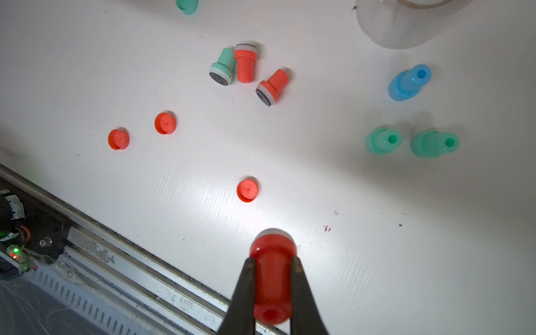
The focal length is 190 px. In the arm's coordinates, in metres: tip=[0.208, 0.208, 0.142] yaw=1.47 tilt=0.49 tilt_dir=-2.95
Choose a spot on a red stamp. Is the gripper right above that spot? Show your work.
Red stamp: pixel (271, 278)
Going straight down, the gripper lands at: (290, 208)
Error right in the image: about 0.001 m
Error up in the image: about 0.005 m (measured in the arm's xy plane; from this camera angle, the point appears below the landing spot)
Image right, in the arm's axes = (cos(yaw), sin(yaw)) = (cos(1.47), sin(1.47)) = (0.101, 0.995)
Image up, in the arm's axes = (-sin(yaw), cos(yaw)) = (-0.995, 0.101)
Move = error right * image right + error up * image up = 0.001 * (0.101, 0.995) + 0.005 * (-0.995, 0.101) = (-0.005, 0.002) m
Goal = tip + move = (0.208, 0.208) + (-0.005, 0.002) = (0.203, 0.210) m
Distance to move = sqrt((-0.005)^2 + 0.002^2) = 0.005 m
Lined up (within 0.02 m)? 0.005 < 0.02, so yes
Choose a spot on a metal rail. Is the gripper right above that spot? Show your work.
Metal rail: pixel (130, 249)
Going straight down, the gripper lands at: (290, 208)
Error right in the image: about -0.225 m
Error up in the image: about -0.064 m
Image right, in the arm's axes = (cos(yaw), sin(yaw)) = (cos(1.47), sin(1.47)) = (0.101, 0.995)
Image up, in the arm's axes = (-sin(yaw), cos(yaw)) = (-0.995, 0.101)
Move = error right * image right + error up * image up = -0.225 * (0.101, 0.995) + (-0.064) * (-0.995, 0.101) = (0.041, -0.230) m
Goal = tip + move = (0.208, 0.208) + (0.041, -0.230) = (0.249, -0.022) m
Distance to move = sqrt(0.041^2 + (-0.230)^2) = 0.234 m
Lined up (within 0.02 m)? 0.234 >= 0.02, so no
